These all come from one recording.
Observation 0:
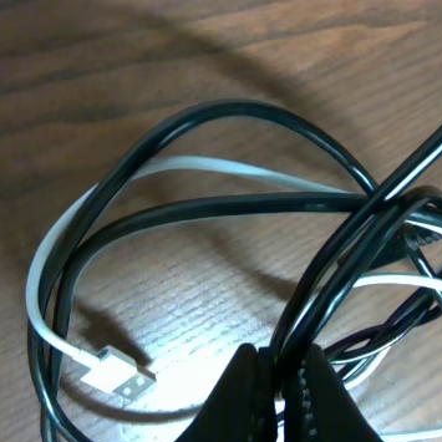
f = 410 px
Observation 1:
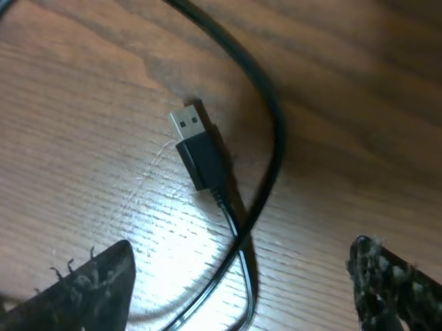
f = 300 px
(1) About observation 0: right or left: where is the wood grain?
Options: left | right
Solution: left
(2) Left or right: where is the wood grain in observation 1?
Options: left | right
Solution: right
